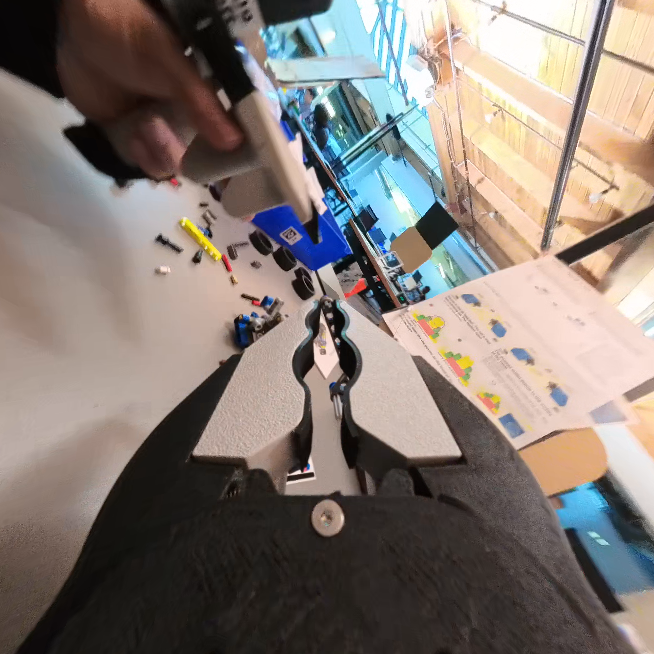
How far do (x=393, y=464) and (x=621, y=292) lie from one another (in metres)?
4.64

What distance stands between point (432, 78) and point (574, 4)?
6.684ft

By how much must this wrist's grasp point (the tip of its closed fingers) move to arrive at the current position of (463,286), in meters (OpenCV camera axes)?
(0.275, -0.066, 0.400)

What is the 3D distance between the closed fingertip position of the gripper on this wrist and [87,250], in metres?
0.18

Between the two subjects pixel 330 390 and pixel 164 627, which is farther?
pixel 330 390

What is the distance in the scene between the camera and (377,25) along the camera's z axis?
4638mm

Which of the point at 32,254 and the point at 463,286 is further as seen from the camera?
the point at 463,286

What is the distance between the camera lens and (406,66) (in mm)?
4551

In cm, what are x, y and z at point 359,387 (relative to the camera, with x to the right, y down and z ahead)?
(1.0, 1.8, 8.2)

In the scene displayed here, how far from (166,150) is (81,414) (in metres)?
0.16

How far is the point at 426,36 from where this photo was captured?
4.44m

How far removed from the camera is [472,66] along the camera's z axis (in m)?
4.06

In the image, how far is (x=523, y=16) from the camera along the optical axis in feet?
10.32

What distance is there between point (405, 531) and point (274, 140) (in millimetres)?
165

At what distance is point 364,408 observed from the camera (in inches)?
2.97

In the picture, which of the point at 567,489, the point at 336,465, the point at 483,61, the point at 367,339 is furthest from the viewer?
the point at 483,61

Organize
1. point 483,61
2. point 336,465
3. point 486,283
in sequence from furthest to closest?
point 483,61, point 486,283, point 336,465

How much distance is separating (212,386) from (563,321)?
0.63 metres

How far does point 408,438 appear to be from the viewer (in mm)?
68

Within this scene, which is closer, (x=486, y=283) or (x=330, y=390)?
(x=330, y=390)

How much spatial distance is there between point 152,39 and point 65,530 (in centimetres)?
23.5

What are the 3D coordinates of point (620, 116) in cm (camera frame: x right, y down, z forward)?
(298.6, -214.1, 278.9)

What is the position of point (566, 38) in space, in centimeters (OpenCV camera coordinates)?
(242.3, -291.9, 277.4)

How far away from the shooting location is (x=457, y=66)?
4492 millimetres

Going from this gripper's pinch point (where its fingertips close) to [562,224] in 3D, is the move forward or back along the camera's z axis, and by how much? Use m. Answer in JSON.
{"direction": "forward", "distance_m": 3.983}

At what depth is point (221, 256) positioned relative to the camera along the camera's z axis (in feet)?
1.07

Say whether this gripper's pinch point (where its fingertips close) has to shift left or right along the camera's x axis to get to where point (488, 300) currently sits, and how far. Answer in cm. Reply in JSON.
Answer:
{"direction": "right", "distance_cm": 31.3}
